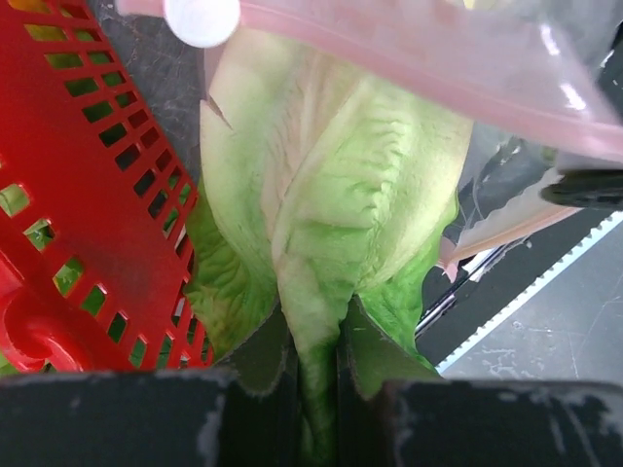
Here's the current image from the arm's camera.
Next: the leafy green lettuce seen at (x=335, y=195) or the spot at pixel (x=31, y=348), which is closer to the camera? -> leafy green lettuce seen at (x=335, y=195)
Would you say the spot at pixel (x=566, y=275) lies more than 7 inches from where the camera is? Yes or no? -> Yes.
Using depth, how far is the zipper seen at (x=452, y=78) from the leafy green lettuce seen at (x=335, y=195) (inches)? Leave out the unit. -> 1.4
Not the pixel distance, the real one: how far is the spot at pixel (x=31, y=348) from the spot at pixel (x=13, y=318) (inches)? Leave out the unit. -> 0.4
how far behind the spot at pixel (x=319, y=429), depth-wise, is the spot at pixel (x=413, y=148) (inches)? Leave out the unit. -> 0.9
